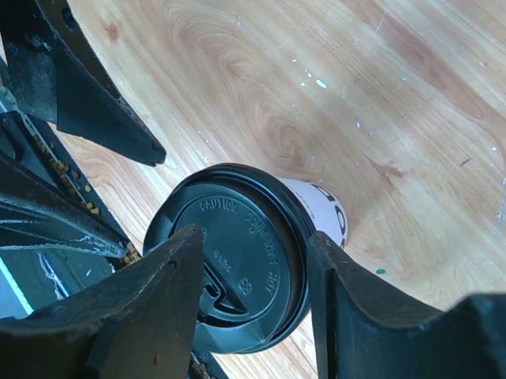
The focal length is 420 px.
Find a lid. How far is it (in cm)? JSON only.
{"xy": [233, 200], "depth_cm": 17.8}
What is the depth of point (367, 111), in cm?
27.2
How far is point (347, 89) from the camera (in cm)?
27.6
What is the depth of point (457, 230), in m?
0.25
